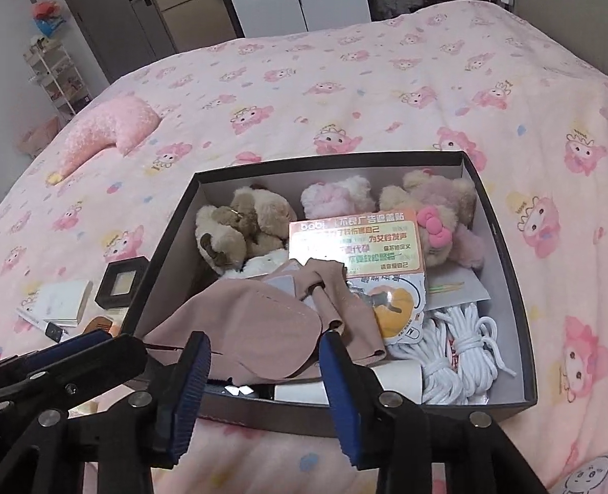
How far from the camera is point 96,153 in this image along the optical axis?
2.257 ft

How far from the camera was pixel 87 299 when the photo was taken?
37.6 centimetres

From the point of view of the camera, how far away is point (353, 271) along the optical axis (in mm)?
243

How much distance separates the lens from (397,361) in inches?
7.81

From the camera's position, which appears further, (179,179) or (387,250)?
(179,179)

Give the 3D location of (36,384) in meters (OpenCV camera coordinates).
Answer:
(-0.091, 0.048, 0.071)

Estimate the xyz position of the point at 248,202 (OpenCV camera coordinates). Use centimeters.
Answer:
(-5.6, -4.5, 31.4)

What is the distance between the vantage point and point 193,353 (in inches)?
3.90

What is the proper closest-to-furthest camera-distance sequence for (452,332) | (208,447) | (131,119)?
(452,332) < (208,447) < (131,119)

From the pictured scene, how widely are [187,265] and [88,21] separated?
3.056 m

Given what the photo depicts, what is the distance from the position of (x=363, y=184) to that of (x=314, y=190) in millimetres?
50

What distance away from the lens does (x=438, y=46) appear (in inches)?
25.97

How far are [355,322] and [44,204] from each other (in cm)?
78.1

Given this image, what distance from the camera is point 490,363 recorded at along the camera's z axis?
7.55 inches

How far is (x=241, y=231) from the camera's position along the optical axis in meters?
0.303

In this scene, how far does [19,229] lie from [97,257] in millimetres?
384

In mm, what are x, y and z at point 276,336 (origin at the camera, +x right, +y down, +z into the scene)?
(-19, 63, 215)

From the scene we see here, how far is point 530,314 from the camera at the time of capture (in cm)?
24.0

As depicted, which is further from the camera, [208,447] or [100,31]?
[100,31]

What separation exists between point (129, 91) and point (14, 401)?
121.6cm

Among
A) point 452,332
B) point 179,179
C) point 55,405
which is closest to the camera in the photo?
point 55,405

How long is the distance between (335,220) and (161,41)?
270.4 centimetres

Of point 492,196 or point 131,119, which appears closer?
point 492,196
